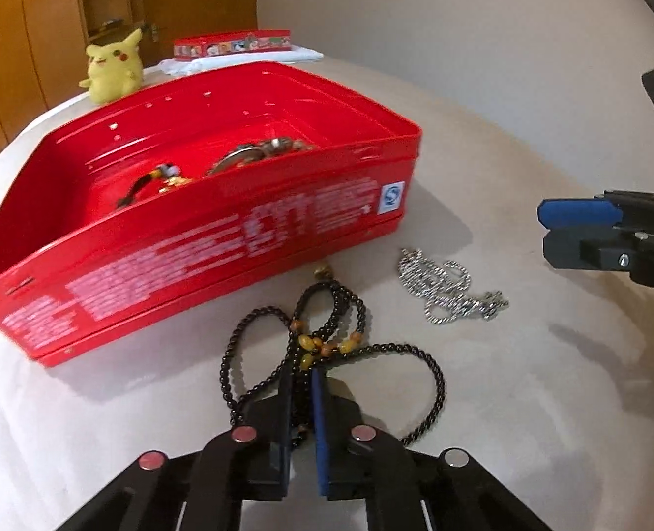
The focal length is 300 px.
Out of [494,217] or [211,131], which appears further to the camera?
[211,131]

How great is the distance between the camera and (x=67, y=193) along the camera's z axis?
203mm

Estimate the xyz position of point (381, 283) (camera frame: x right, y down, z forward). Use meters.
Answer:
(0.029, 0.009, 0.158)

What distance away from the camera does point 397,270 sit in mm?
165

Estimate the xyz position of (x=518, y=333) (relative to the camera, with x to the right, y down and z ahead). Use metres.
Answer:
(0.108, 0.035, 0.142)

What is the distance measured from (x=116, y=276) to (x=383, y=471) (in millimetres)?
119

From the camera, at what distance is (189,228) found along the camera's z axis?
0.361 ft

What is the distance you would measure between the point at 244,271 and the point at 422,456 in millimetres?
111

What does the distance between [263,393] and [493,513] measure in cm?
9.7

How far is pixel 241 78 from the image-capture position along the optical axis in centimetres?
26.5

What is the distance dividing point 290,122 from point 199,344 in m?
0.24

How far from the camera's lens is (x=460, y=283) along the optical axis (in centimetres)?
16.2

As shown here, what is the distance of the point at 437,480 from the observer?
0.06 metres

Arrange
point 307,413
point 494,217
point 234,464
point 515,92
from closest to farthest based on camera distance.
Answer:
1. point 234,464
2. point 307,413
3. point 494,217
4. point 515,92

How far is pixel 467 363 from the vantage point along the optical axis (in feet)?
0.42

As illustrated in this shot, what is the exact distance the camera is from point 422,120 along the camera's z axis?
1.121ft

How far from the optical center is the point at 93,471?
0.253 ft

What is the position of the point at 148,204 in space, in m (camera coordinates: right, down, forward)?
(-0.063, -0.024, 0.093)

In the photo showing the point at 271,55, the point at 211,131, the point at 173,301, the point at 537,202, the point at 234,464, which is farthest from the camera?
the point at 271,55

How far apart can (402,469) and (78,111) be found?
0.83 meters

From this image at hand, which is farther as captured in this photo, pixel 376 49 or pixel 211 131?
pixel 376 49

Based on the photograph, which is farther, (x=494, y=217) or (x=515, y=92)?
(x=515, y=92)

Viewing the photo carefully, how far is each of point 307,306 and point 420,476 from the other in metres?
0.10
